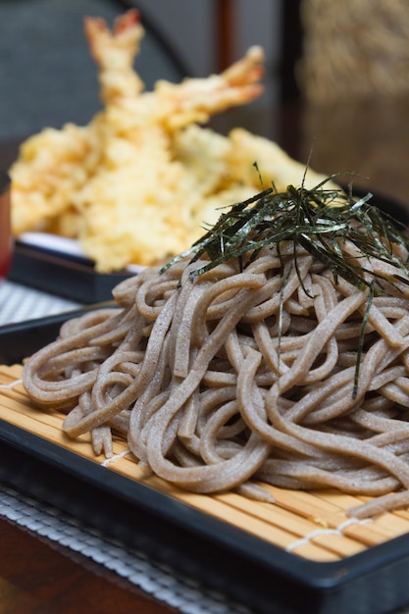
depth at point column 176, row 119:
81.4 centimeters.
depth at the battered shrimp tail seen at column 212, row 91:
82.8 centimeters.
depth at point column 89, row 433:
54.9 centimeters.
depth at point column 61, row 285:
73.3 centimeters.
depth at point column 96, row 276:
71.0 centimeters.
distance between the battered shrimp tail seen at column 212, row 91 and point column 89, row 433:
33.1 centimeters.
